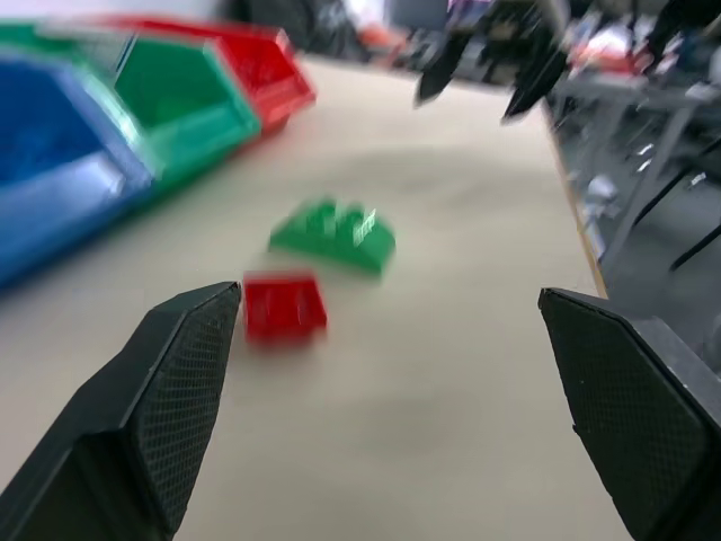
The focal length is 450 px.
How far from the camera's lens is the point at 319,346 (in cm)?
18.1

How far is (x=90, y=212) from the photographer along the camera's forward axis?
0.192 metres

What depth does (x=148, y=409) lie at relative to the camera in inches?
2.37

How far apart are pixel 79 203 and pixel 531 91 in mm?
297

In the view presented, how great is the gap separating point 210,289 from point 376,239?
5.74 inches

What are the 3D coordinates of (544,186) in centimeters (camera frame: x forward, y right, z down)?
(36.7, 15.2, -7.2)

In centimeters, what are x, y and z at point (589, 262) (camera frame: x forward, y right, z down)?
(26.9, 13.9, -0.6)

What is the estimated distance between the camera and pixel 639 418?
0.221 feet

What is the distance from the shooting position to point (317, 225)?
230mm

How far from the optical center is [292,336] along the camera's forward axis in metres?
0.175

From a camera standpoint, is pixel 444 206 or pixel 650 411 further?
pixel 444 206

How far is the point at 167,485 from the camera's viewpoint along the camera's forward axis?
64 millimetres

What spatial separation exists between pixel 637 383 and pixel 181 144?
251 millimetres

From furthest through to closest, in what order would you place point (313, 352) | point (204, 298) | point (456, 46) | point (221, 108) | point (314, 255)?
point (456, 46) > point (221, 108) > point (314, 255) > point (313, 352) > point (204, 298)

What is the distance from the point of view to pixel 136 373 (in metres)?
0.063

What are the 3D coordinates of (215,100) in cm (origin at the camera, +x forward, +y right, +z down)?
(32.1, -10.6, -12.5)

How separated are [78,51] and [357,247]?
0.274 meters

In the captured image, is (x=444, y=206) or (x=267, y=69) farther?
(x=267, y=69)

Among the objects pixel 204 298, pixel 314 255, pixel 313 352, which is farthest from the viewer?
pixel 314 255

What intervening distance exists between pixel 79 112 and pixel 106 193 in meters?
0.045

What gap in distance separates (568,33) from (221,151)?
0.257 m

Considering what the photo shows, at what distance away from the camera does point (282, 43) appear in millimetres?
415
